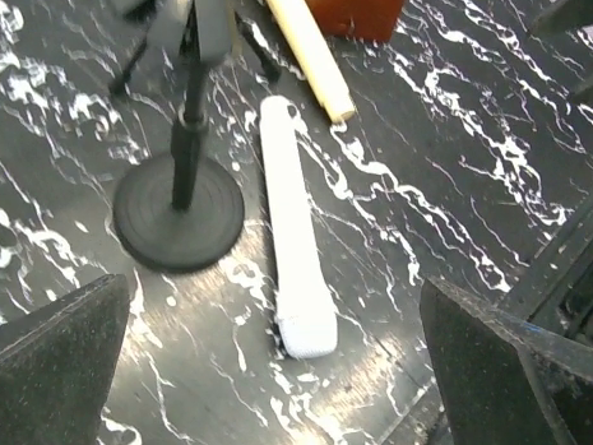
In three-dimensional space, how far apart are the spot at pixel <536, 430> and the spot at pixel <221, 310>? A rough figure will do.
Approximately 34 centimetres.
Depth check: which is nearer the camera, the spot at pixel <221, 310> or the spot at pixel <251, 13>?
Going with the spot at pixel <221, 310>.
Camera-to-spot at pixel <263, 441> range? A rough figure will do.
38 centimetres from the camera.
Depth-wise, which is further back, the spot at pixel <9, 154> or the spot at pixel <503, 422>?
the spot at pixel <9, 154>
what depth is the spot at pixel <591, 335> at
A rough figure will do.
Roughly 49 centimetres.
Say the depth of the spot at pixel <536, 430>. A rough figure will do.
Roughly 8 centimetres.
